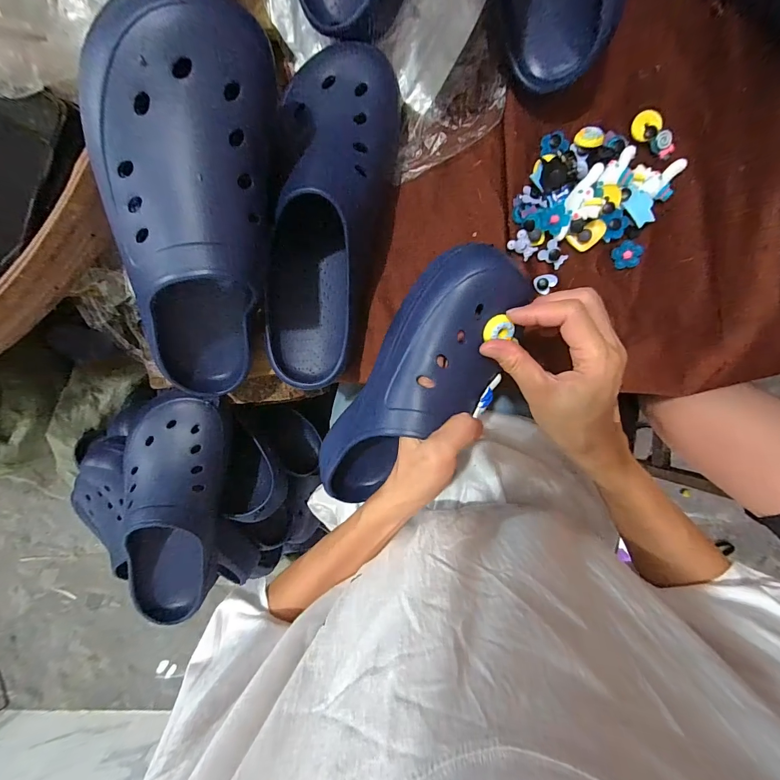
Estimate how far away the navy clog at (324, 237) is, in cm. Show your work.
Opposite edges: (346, 41), (315, 390)
Physical size: about 30.6 cm
Size in the image = sqrt((346 - 315)^2 + (390 - 41)^2) = 350 px
Focal length: about 360 px
Distance = focal length * physical size / size in the image = 360 * 30.6 / 350 = 31.5 cm
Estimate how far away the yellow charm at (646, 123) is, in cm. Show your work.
Opposite edges: (646, 109), (646, 142)
Physical size: about 2.9 cm
Size in the image = 142 - 109 = 33 px
Distance = focal length * physical size / size in the image = 360 * 2.9 / 33 = 31.6 cm
